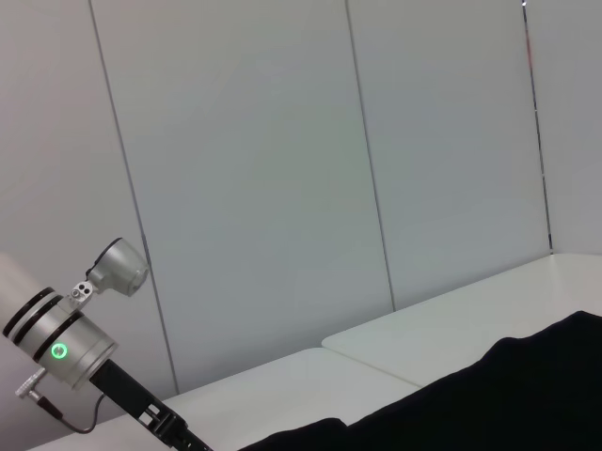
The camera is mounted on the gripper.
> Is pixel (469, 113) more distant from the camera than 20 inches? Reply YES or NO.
YES
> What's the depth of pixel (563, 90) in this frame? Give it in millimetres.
1065 millimetres
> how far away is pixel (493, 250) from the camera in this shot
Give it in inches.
43.6 inches
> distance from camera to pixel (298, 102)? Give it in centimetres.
90.9 centimetres
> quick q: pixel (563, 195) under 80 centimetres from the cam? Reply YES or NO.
NO
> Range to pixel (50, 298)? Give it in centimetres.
50.7 centimetres
